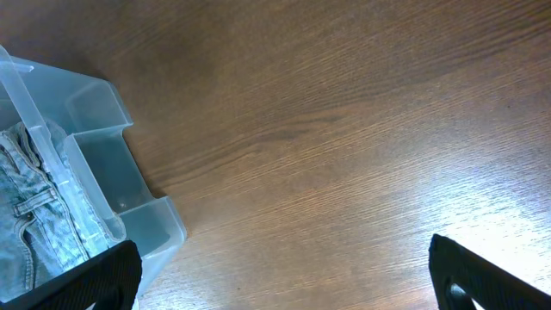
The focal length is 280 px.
From the end effector fingertips to the container seen at (46, 93) it is 337 mm.
